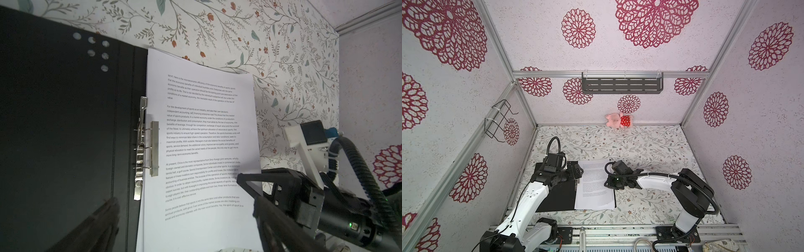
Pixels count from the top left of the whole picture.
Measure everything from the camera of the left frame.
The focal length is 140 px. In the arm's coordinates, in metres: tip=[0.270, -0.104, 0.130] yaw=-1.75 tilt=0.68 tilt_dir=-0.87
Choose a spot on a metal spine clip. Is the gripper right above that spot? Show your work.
Metal spine clip: at (144, 148)
Where the gripper would land: (152, 169)
Gap right in the image ≈ -0.008 m
Gap up in the image ≈ 0.026 m
Image right, in the arm's axes = (cos(yaw), sin(yaw)) = (cos(-1.75), sin(-1.75)) = (-0.178, -0.984)
Image up, in the arm's axes = (-sin(yaw), cos(yaw)) = (0.984, -0.178)
Move = gap right × image right + gap up × image up = -0.008 × (-0.178, -0.984) + 0.026 × (0.984, -0.178) = (0.027, 0.003) m
Target = tip + move = (0.270, -0.104) + (0.027, 0.003) = (0.297, -0.101) m
Distance to move = √(0.027² + 0.003²) = 0.027 m
Lined up (within 0.02 m)? 0.027 ≥ 0.02, so no
